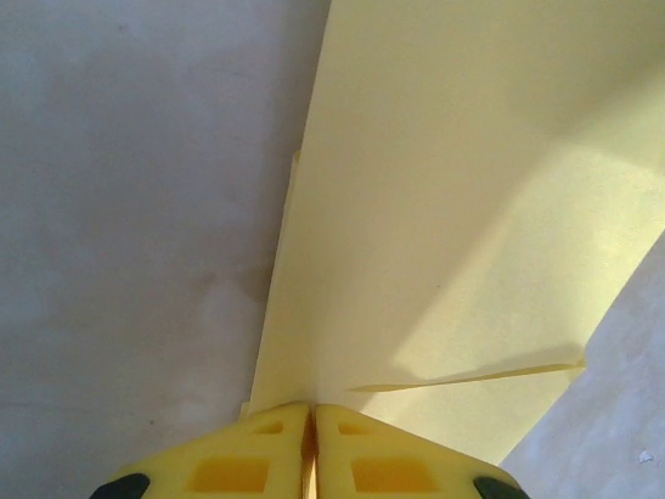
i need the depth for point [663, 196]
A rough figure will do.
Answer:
approx. 12 centimeters
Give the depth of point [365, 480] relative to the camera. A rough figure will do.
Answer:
approx. 7 centimeters
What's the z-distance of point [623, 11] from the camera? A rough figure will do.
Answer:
approx. 9 centimeters
